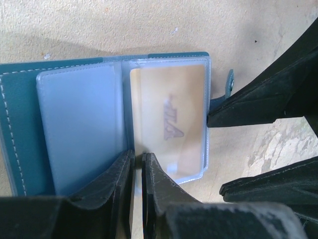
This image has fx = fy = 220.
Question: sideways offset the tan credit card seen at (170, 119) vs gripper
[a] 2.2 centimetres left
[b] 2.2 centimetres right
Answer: b

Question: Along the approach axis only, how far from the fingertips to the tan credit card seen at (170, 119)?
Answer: 1.8 centimetres

